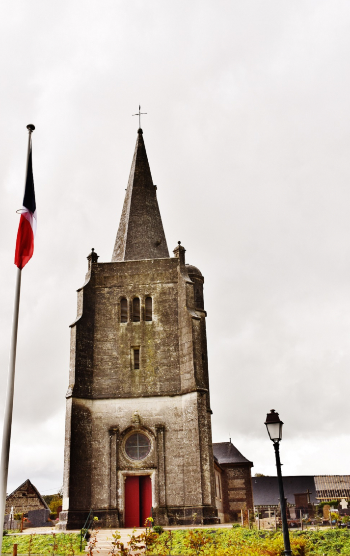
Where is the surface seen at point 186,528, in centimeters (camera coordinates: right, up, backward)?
(53, -1141, -2284)

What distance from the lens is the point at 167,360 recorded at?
98.3ft

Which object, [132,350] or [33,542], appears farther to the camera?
[132,350]

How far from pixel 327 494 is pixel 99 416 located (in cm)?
4986

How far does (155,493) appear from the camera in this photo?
26.9 metres

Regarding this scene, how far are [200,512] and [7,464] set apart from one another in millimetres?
17775

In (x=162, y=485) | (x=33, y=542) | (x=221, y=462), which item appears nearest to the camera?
(x=33, y=542)

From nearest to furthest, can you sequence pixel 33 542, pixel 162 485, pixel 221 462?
pixel 33 542
pixel 162 485
pixel 221 462

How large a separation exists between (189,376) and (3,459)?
19.1 metres

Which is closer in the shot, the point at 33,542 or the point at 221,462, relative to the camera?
the point at 33,542

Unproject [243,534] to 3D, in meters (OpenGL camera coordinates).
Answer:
(2.59, -9.73, -19.08)

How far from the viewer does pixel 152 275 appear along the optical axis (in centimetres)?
3244

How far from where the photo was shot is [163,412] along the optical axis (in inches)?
1127

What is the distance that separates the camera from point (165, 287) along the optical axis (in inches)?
1259

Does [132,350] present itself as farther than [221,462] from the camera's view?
No

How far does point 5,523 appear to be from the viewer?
3166 cm

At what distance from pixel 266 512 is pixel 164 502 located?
91.1 ft

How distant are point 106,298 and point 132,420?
26.0 feet

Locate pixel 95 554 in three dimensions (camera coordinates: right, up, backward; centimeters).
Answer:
(-285, -990, -1798)

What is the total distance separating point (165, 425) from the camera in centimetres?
2831

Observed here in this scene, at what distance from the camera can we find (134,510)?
1086 inches

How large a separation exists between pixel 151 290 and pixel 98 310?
3.57 metres

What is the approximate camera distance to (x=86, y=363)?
2982cm
